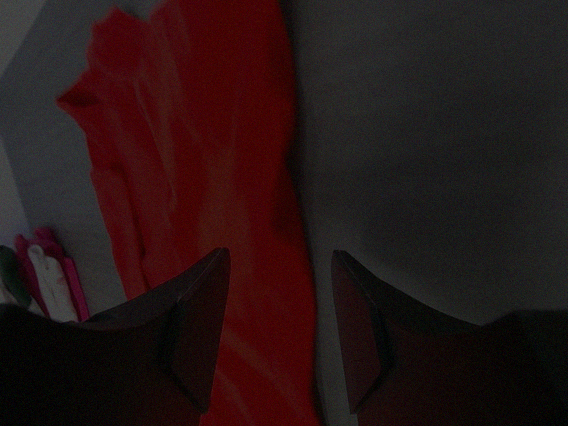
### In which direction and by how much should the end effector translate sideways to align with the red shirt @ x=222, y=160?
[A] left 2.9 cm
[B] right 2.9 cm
[A]

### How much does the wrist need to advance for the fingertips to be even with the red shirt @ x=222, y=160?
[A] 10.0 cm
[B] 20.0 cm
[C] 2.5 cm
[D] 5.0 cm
[D]

